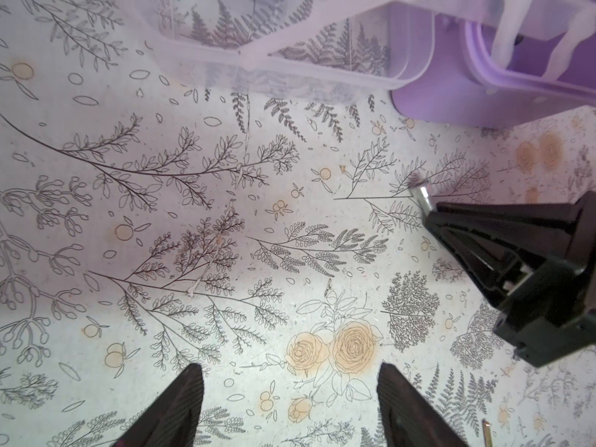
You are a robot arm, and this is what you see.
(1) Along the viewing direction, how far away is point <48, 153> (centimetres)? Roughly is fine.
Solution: 13 centimetres
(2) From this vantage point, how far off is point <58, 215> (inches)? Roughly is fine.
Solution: 5 inches
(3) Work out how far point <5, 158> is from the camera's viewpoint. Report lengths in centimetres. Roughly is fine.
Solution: 13 centimetres
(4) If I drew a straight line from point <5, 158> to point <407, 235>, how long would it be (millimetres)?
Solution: 260 millimetres
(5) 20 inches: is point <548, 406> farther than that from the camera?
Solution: no
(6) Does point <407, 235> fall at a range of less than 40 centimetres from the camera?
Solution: yes
